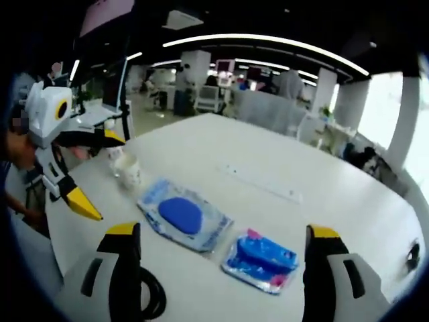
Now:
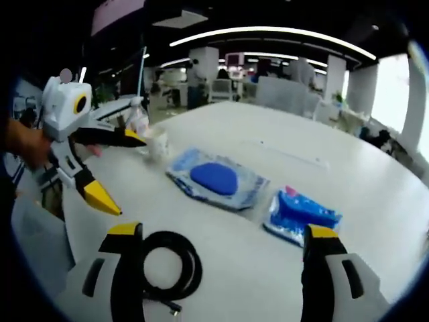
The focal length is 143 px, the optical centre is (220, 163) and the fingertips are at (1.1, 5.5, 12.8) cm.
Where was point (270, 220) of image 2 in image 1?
[228, 263]
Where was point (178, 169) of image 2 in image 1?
[148, 202]
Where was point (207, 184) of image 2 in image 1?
[173, 222]
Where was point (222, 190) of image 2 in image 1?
[186, 229]
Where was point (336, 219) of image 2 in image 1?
[293, 266]
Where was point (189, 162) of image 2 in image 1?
[158, 195]
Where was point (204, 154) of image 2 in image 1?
[174, 187]
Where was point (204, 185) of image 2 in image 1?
[171, 222]
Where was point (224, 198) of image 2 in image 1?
[187, 238]
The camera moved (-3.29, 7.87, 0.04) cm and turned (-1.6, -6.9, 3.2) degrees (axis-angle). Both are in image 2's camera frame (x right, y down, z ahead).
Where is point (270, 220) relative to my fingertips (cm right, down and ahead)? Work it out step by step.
Same point in image 1: (228, 263)
Lens distortion: too large to triangulate
Estimated depth ≈ 20.6 cm
Right of the camera ≈ 8.0 cm
Down from the camera ≈ 9.2 cm
Offset = (right, down, depth) - fingertips = (8.0, 9.2, 20.6) - (1.1, 5.5, 12.8) = (6.9, 3.7, 7.8) cm
Is that point where the fingertips would close? no
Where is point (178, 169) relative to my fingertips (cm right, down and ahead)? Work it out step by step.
Same point in image 1: (148, 202)
Lens distortion: too large to triangulate
Estimated depth ≈ 32.0 cm
Right of the camera ≈ -9.8 cm
Down from the camera ≈ 1.5 cm
Offset = (right, down, depth) - fingertips = (-9.8, 1.5, 32.0) - (1.1, 5.5, 12.8) = (-10.9, -4.0, 19.2) cm
Is that point where the fingertips would close? no
